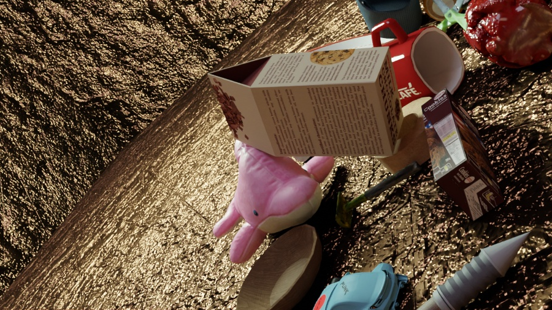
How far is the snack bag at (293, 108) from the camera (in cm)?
62.9
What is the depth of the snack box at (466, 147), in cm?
51.7
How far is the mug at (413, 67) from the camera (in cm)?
69.5
